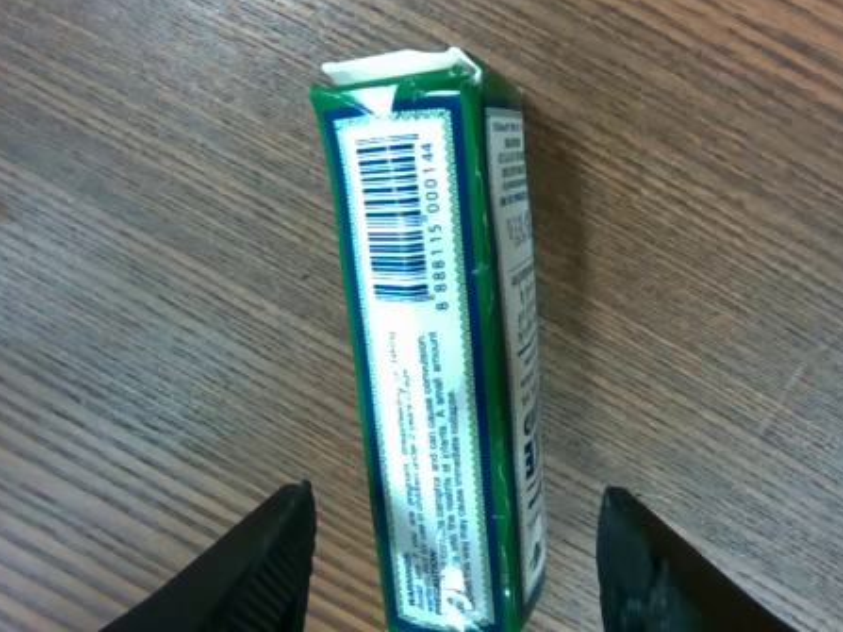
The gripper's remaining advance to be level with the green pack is 15 millimeters.
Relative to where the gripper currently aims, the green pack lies 5 millimeters left and 58 millimeters up.
